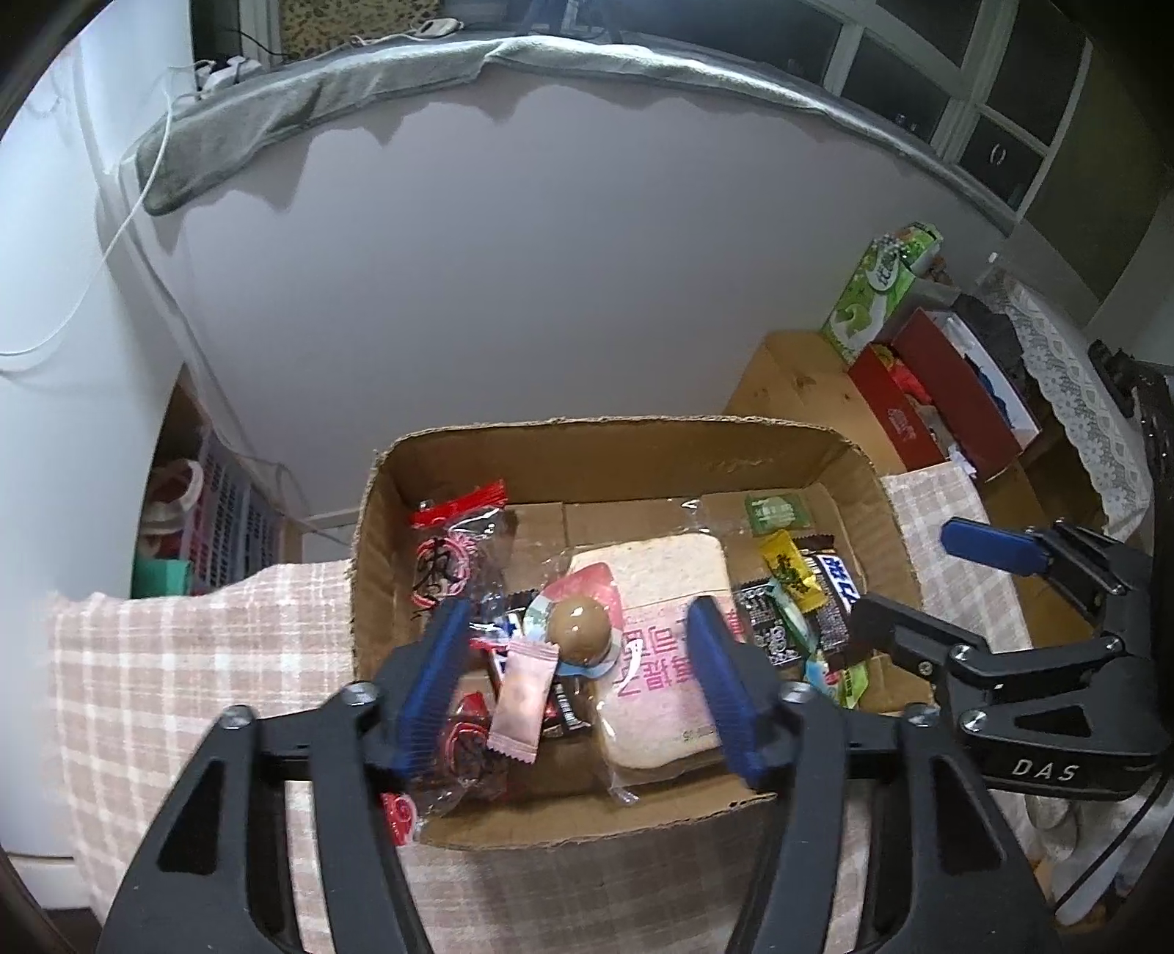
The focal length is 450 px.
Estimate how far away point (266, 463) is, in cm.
69.1
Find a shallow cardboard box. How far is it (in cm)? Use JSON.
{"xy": [585, 481], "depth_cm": 23.7}
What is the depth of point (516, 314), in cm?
59.7
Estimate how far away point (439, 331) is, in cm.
58.4
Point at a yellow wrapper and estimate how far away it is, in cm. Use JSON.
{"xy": [789, 568], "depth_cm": 22.3}
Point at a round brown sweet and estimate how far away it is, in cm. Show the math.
Pixel: (580, 627)
Edge pixels: (546, 627), (611, 634)
Apparent size = √((611 - 546)² + (634 - 627)²) = 65 px
Physical size ≈ 2.5 cm
Depth = focal length × physical size / apparent size = 450 × 2.5 / 65 = 17.3 cm
